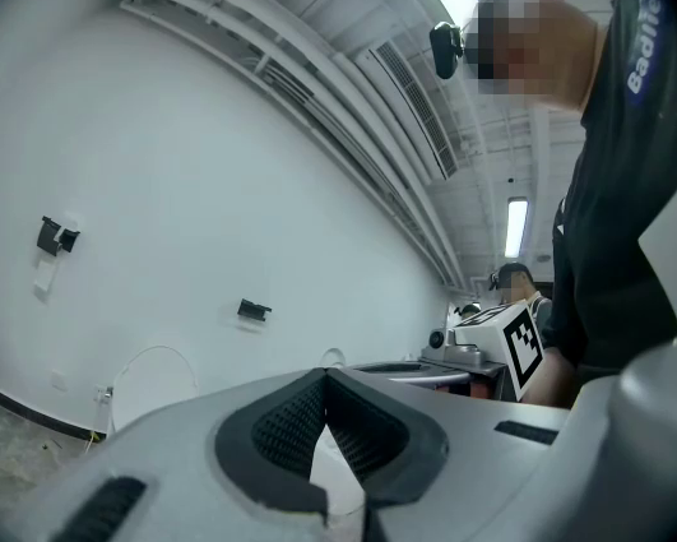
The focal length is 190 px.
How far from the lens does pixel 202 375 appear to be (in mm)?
851

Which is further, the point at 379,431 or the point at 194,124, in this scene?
the point at 194,124

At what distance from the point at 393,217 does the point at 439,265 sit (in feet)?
5.19

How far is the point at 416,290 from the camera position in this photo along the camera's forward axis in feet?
9.20

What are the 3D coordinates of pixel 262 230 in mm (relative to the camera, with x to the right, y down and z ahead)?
(-480, -261, 1146)

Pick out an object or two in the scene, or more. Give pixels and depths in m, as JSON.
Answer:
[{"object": "wall", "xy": [172, 288], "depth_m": 0.778}]

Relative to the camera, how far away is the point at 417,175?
5.542ft

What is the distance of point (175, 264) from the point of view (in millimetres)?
789

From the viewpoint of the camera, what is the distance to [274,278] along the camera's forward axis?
1212 millimetres

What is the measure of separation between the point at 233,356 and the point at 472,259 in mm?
3727

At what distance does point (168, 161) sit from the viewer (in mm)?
727

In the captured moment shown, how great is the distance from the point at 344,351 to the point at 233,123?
1988 millimetres

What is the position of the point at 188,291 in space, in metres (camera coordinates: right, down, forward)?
(-0.783, 0.105, 0.834)

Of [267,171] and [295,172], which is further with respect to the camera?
[295,172]

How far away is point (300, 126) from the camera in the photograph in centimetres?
134.8

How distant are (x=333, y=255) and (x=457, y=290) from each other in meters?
3.52

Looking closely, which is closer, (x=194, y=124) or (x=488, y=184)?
(x=194, y=124)

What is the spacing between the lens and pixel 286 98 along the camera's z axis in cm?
119.6
